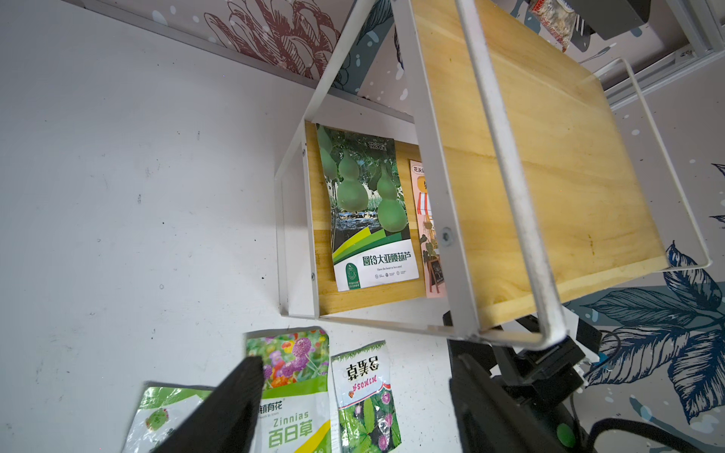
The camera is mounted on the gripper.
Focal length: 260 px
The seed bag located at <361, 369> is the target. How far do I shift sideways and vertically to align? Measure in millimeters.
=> Right: 5 mm / down: 296 mm
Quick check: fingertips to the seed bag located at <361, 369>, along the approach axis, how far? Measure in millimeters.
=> 203 mm
